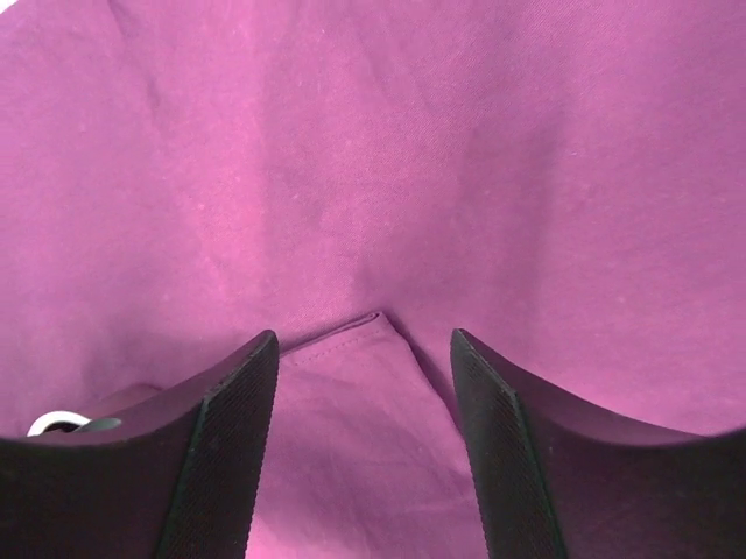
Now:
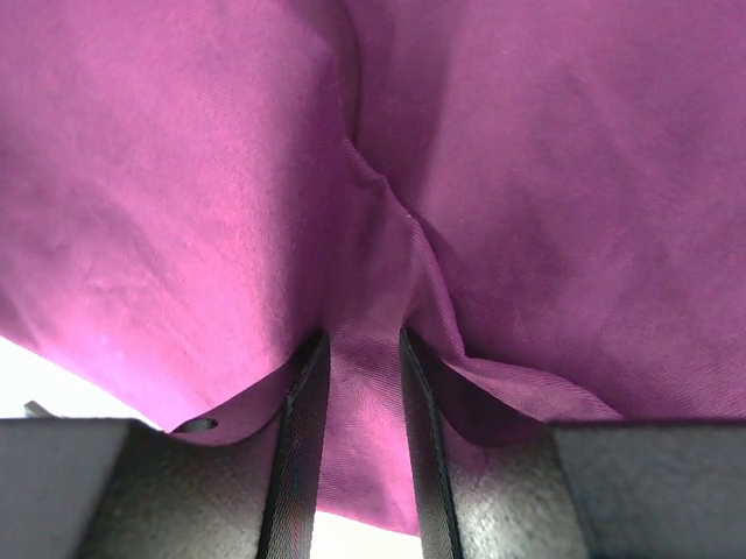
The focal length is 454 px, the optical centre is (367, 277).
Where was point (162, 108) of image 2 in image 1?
out of view
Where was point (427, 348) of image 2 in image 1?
on the gripper
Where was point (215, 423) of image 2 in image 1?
on the gripper
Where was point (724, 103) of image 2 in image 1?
out of view
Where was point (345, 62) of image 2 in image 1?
out of view
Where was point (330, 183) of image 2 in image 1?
out of view
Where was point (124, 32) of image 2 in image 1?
out of view
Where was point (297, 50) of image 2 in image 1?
out of view
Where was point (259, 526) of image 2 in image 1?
on the gripper
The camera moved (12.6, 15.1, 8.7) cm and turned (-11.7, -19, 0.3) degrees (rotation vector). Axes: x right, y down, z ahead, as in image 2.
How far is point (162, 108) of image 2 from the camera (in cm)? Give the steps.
In image 1: out of view, so can't triangulate
Depth ≈ 12.5 cm
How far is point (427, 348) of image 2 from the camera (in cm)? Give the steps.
In image 1: it moves with the camera, so can't triangulate
Depth ≈ 12.2 cm
